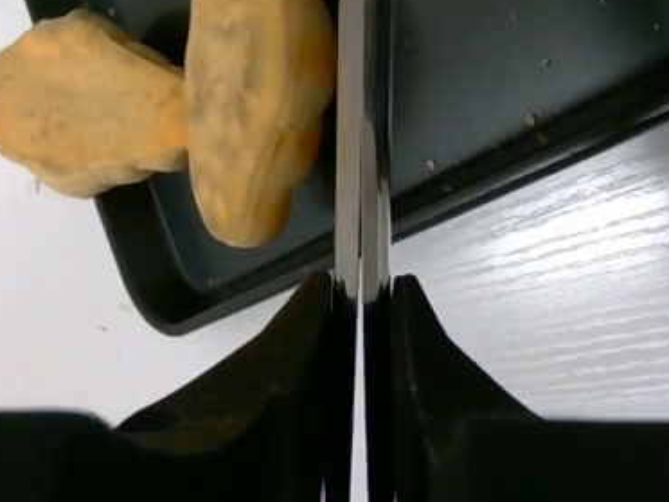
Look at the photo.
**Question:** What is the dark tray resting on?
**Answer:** The dark tray is resting on a white surface with a faint wood-grain texture.

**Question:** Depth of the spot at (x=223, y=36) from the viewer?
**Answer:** 0.236 m

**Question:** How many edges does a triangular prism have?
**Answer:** Nine edges

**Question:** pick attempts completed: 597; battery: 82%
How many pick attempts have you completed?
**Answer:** 597 pick attempts

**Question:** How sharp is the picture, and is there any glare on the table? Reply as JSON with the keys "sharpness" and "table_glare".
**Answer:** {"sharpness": "slightly blurry", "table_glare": true}

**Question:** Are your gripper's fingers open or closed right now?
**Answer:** They look closed, or very nearly so, with only a thin gap between them.

